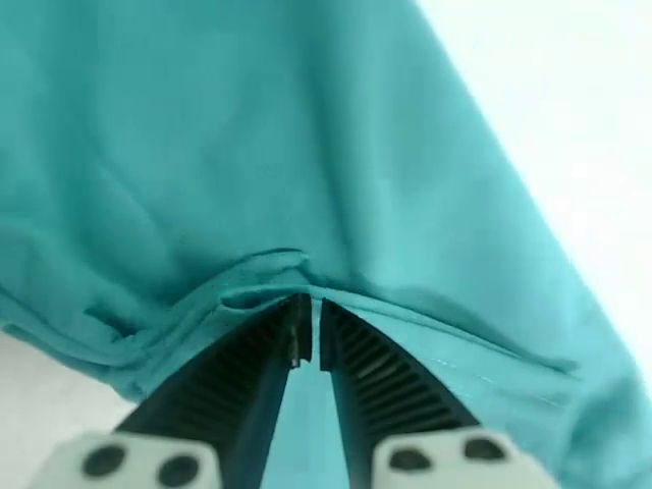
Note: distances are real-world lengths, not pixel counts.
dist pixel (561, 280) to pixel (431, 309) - 4.3 cm.
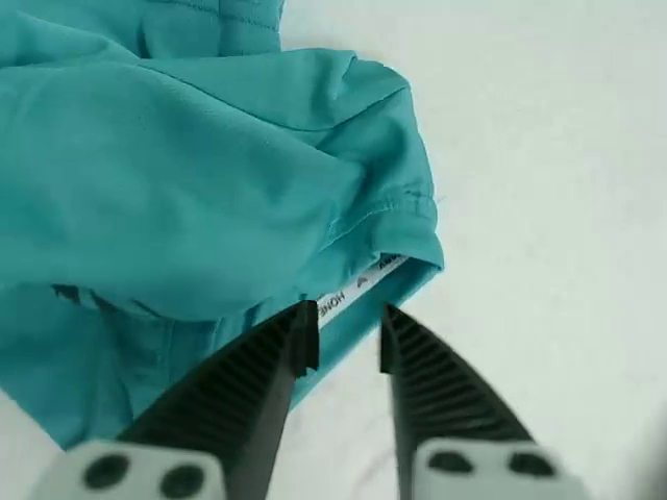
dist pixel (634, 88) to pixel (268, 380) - 22.8 cm.
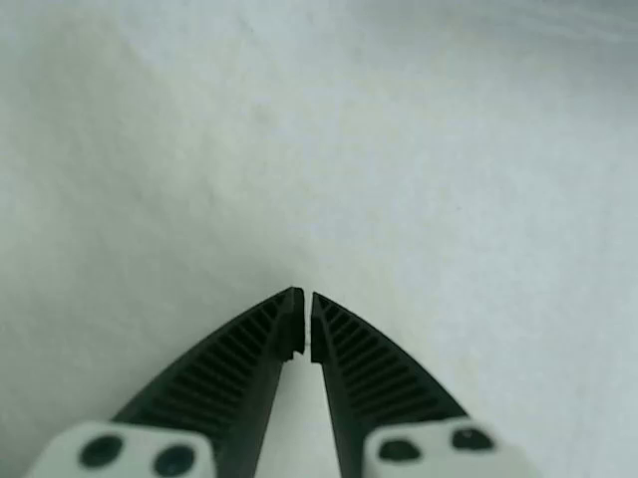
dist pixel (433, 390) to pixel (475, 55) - 11.1 cm.
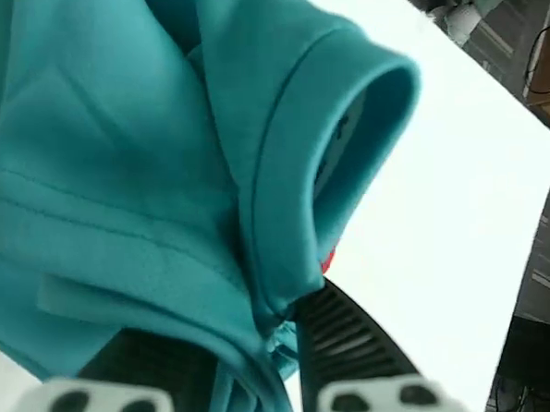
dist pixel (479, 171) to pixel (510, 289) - 12.1 cm.
